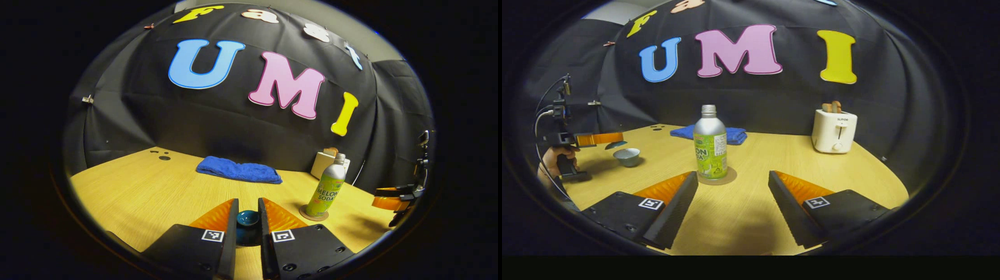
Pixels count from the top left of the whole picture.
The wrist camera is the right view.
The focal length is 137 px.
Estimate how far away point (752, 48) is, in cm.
46.1
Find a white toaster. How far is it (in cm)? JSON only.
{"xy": [833, 130], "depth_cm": 33.7}
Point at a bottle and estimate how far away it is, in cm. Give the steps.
Pixel: (710, 144)
Edge pixels: (693, 142), (726, 140)
Size in pixels = sqrt((726 - 693)**2 + (142 - 140)**2) = 33 px
Actual size ~ 6.3 cm
Depth = focal length * actual size / size in pixels = 137 * 6.3 / 33 = 26.2 cm
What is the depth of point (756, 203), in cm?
19.0
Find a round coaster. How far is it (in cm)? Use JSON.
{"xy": [730, 176], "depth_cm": 27.9}
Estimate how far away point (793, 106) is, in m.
0.53
